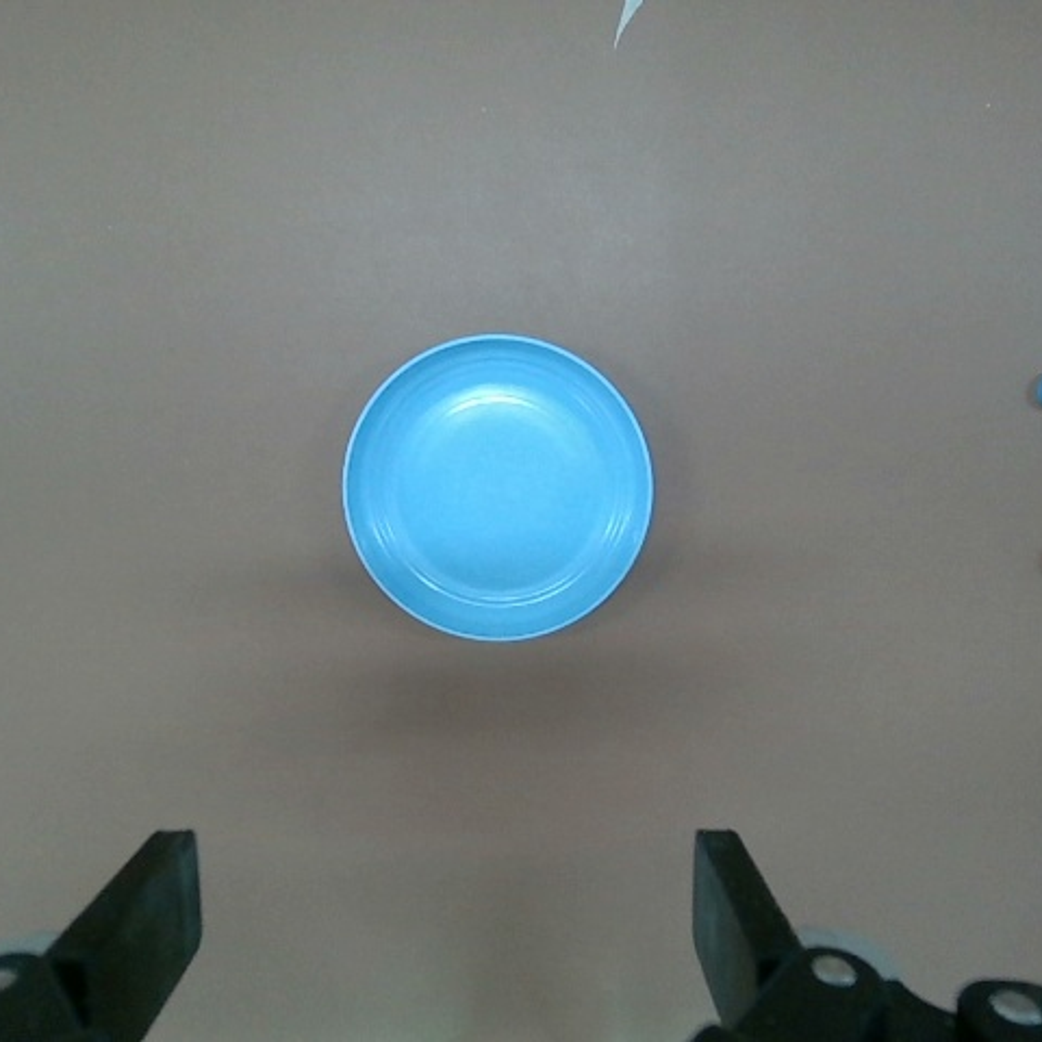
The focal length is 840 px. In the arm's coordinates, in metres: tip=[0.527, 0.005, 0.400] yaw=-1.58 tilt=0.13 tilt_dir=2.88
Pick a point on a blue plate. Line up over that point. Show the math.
Blue plate: pixel (498, 483)
Going straight down, the gripper lands at: (505, 496)
Offset right in the image: about -0.005 m
Offset up in the image: about 0.009 m
Image right, in the arm's axes = (cos(yaw), sin(yaw)) = (cos(-1.58), sin(-1.58)) = (-0.009, -1.000)
Image up, in the arm's axes = (-sin(yaw), cos(yaw)) = (1.000, -0.009)
Move = offset right * image right + offset up * image up = -0.005 * (-0.009, -1.000) + 0.009 * (1.000, -0.009) = (0.009, 0.005) m
New position = tip + move = (0.527, 0.005) + (0.009, 0.005) = (0.536, 0.010) m
Length of the move = sqrt(0.009^2 + 0.005^2) = 0.010 m
Lined up already (within 0.02 m)? 0.010 < 0.02, so yes
